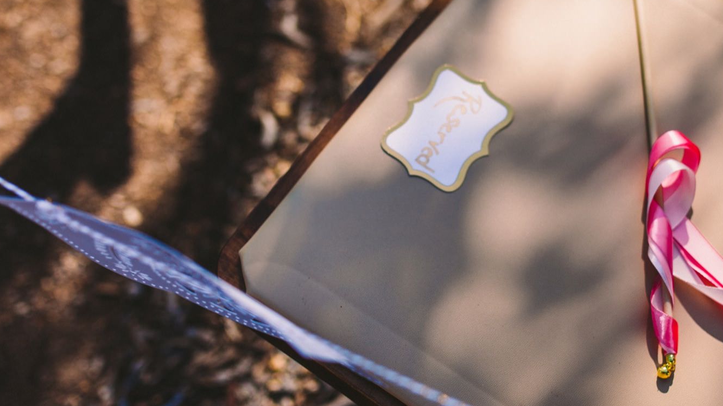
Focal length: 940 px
1. Can I get the width of the reserved sign card in inches? Reply in plain English.
From the image, the width of the reserved sign card is estimated at 3.3 inches.
2. Judging from the image, how far is the reserved sign card at 447,129 from the chair seat cushion at 577,221 in inches? Reply in plain English.
Measured in 3D, the distance from the reserved sign card at 447,129 to the chair seat cushion at 577,221 is 4.5 inches.
